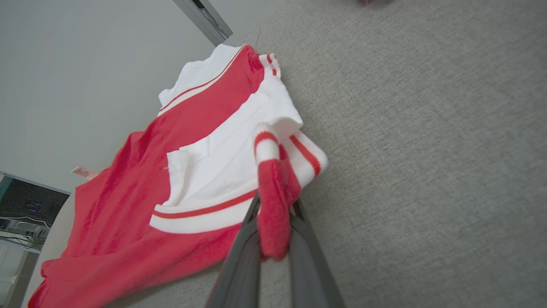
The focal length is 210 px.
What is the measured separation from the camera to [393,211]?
0.338ft

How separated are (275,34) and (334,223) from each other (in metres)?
0.215

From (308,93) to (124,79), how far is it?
2.223 feet

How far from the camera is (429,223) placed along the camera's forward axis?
0.305ft

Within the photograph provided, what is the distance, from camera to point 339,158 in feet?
0.420

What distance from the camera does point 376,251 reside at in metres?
0.101

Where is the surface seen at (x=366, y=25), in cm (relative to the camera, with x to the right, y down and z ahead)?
(7.2, -9.9, 16.0)

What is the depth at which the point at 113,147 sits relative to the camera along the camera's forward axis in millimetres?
783

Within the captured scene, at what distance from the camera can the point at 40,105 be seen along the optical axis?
604mm

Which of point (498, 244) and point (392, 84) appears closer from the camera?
point (498, 244)

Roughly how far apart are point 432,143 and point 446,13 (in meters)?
0.088

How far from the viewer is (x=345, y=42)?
0.541 feet

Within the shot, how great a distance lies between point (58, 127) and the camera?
2.198ft

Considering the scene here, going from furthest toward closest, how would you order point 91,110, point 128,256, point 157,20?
1. point 91,110
2. point 157,20
3. point 128,256

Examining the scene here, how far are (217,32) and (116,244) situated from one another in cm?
57.6

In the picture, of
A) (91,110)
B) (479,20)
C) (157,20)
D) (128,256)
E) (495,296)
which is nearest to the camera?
(495,296)

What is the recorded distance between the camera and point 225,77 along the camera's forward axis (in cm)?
21.9

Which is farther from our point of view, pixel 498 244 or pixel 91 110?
pixel 91 110

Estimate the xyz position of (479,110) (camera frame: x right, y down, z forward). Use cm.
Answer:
(9.6, -2.0, 9.4)

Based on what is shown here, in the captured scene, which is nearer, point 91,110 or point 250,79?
point 250,79

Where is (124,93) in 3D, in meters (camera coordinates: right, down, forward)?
(-0.466, -0.187, 0.648)

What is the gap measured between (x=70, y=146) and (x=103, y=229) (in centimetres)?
73.3

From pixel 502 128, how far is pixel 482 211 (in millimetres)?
37
